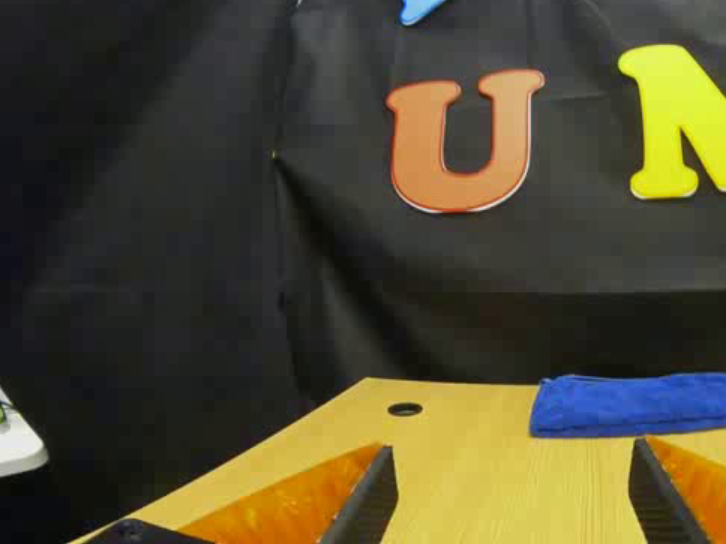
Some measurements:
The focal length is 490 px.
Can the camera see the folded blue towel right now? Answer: Yep.
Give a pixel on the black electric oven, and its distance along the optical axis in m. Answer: Not in frame.
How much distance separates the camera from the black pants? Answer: No black pants visible.
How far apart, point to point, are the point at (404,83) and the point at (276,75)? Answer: 0.300 m.
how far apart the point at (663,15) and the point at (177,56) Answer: 0.914 m.
